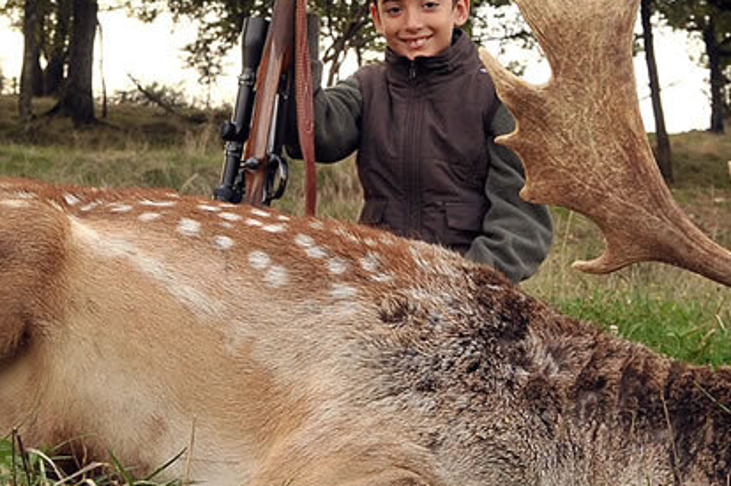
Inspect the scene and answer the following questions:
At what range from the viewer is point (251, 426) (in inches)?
110

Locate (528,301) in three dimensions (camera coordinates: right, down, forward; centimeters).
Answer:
(51, 18, 315)

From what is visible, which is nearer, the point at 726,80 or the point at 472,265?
the point at 472,265

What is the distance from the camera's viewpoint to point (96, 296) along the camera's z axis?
9.71 feet

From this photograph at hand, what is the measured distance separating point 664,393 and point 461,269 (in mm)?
739

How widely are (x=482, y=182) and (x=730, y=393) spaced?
1795mm

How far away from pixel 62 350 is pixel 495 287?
1263 mm

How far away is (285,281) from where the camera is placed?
9.81 feet

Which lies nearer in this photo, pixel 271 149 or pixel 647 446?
pixel 647 446

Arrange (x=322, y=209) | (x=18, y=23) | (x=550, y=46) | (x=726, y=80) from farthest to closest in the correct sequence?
(x=726, y=80) > (x=18, y=23) > (x=322, y=209) > (x=550, y=46)

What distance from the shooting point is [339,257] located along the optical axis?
3.11 meters

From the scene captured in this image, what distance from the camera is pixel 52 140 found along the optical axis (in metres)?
18.0

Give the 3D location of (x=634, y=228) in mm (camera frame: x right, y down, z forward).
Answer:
(823, -42, 3012)

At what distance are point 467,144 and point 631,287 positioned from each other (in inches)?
97.9

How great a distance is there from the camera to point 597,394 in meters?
2.85

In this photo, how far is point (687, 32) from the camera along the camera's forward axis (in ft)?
77.6

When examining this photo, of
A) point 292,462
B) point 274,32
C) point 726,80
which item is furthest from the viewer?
point 726,80

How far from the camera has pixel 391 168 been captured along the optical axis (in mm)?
4457

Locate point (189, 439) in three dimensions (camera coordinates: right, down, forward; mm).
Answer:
(-461, 520, 2822)

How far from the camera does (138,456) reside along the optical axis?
9.42ft

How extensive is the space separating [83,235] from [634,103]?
1.70 metres

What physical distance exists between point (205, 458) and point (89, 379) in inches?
16.1
